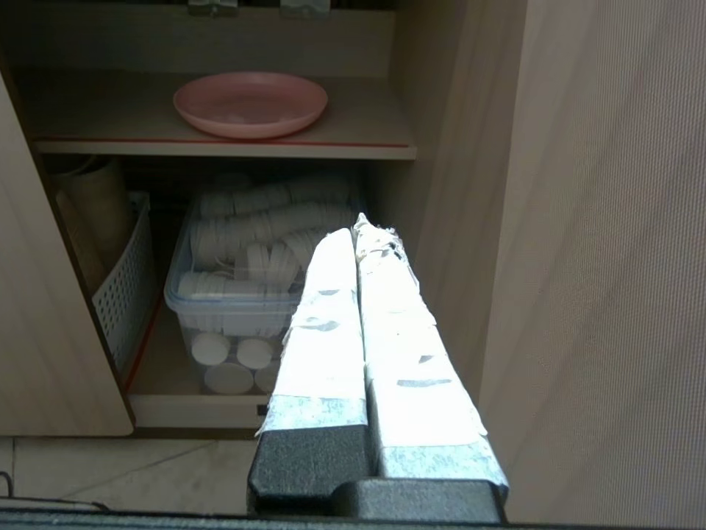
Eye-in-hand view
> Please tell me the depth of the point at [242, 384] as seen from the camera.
Approx. 76.2 centimeters.
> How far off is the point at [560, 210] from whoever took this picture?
Approx. 29.4 centimeters.
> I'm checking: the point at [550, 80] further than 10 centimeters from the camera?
Yes.
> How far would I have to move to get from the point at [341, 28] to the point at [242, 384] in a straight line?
Approx. 59.2 centimeters.
